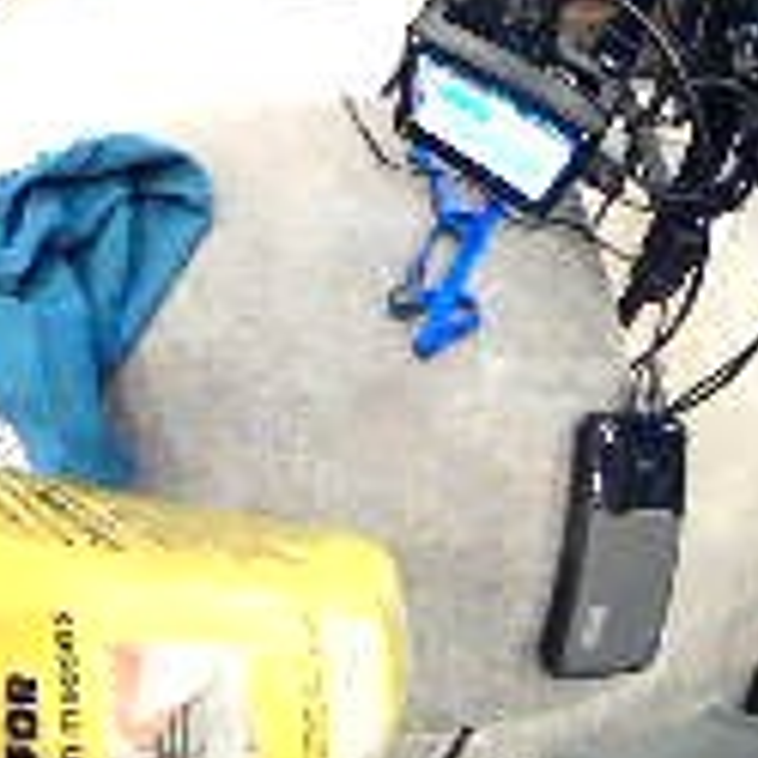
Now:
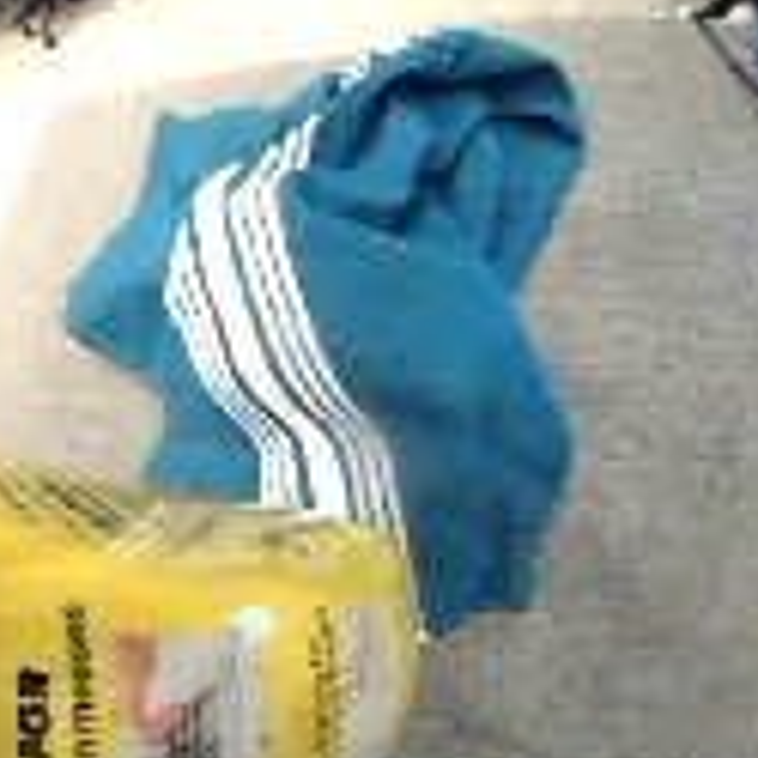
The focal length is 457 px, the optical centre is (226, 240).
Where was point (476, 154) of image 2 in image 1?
[113, 227]
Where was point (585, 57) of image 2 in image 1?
[233, 140]
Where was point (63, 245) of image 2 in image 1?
out of view
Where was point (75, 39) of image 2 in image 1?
out of view
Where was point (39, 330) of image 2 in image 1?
out of view
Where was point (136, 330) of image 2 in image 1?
out of view
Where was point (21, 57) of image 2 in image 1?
out of view
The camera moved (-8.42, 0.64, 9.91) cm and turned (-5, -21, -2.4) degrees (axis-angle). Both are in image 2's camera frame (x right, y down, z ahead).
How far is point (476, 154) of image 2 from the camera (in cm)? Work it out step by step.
Same point in image 1: (113, 227)
Lens distortion: too large to triangulate
Estimated depth ≈ 20.1 cm
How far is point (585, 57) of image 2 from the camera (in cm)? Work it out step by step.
Same point in image 1: (233, 140)
Lens distortion: too large to triangulate
Estimated depth ≈ 22.2 cm
